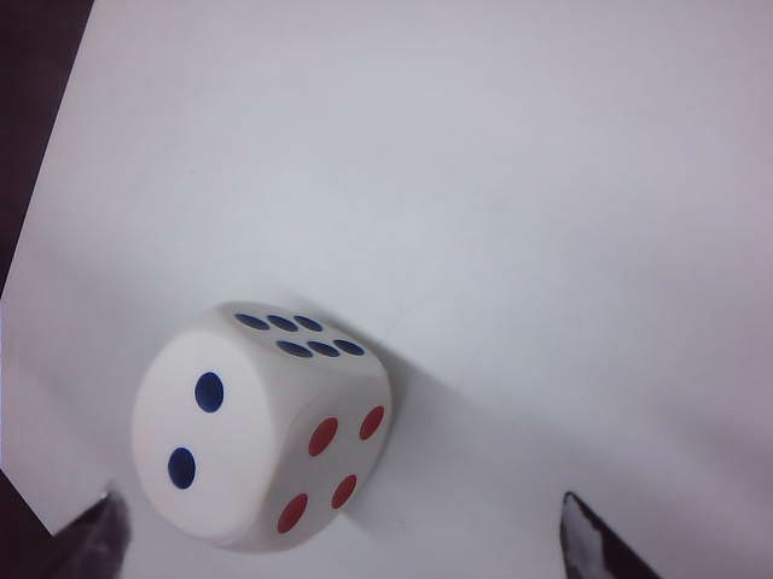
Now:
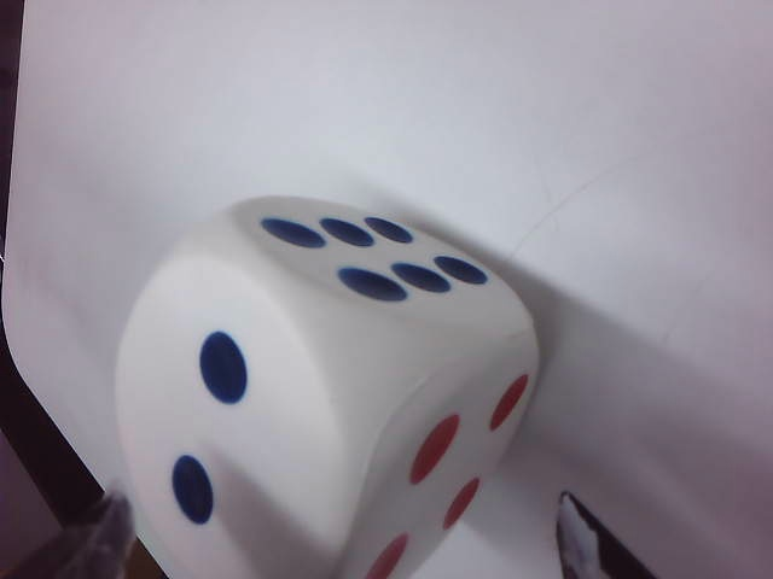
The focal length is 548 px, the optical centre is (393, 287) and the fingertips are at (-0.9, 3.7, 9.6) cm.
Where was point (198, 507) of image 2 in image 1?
[184, 478]
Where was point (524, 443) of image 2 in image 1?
[388, 462]
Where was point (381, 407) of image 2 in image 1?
[294, 406]
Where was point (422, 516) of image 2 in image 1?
[316, 485]
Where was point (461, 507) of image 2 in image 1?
[345, 495]
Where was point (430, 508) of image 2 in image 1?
[322, 482]
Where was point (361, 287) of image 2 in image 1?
[288, 350]
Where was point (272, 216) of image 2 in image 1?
[240, 312]
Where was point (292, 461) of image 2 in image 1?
[246, 438]
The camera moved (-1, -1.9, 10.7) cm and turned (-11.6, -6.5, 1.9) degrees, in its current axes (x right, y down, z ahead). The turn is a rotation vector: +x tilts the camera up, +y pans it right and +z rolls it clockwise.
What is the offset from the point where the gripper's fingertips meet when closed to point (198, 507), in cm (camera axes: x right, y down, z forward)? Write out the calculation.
Same point in image 1: (184, 478)
Lens distortion: small
With the camera's turn undone = (184, 478) rotated by (11.6, 6.5, -1.9) degrees = (265, 361)
Disparity in y = 361 − 507 = -146 px
Pixels from centre = 361 − 287 = 74 px
Depth = (focal length × move down − pixels from centre × move ahead) / disparity = (548 × (-1.9) − 74 × 10.7) / (-146) = (-1041.2 − 791.8) / (-146) = -1833 / (-146) = 12.6 cm
Right of the camera = (x − centre x) × depth / focal length = (198 − 393) × 12.6 / 548 = -4.5 cm
Down from the camera = (y − centre y) × depth / focal length = (507 − 287) × 12.6 / 548 = 5.1 cm
Offset = (right, down, depth) − fingertips = (-4.5, 5.1, 12.6) − (-0.9, 3.7, 9.6) = (-3.6, 1.4, 3.0) cm
Would closing now pinch that exact spot? no
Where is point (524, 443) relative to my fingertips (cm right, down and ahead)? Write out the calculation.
Same point in image 1: (388, 462)
Lens distortion: small
With the camera's turn undone = (388, 462) rotated by (11.6, 6.5, -1.9) degrees = (453, 345)
Disparity in y = 345 − 443 = -98 px
Pixels from centre = 345 − 287 = 58 px
Depth = (focal length × move down − pixels from centre × move ahead) / disparity = (548 × (-1.9) − 58 × 10.7) / (-98) = (-1041.2 − 620.6) / (-98) = -1661.8 / (-98) = 17.0 cm
Right of the camera = (x − centre x) × depth / focal length = (524 − 393) × 17.0 / 548 = 4.1 cm
Down from the camera = (y − centre y) × depth / focal length = (443 − 287) × 17.0 / 548 = 4.8 cm
Offset = (right, down, depth) − fingertips = (4.1, 4.8, 17.0) − (-0.9, 3.7, 9.6) = (5.0, 1.1, 7.4) cm
Would closing now pinch that exact spot? no
